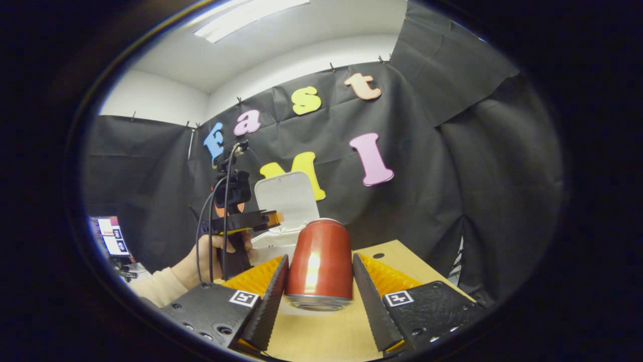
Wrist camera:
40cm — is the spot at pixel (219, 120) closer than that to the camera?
no

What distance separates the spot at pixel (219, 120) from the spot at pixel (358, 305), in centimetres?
roughly 161.4cm

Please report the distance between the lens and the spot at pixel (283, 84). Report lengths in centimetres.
roughly 97.1cm

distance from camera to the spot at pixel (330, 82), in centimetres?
roughly 88.7cm

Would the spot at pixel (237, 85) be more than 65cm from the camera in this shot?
yes

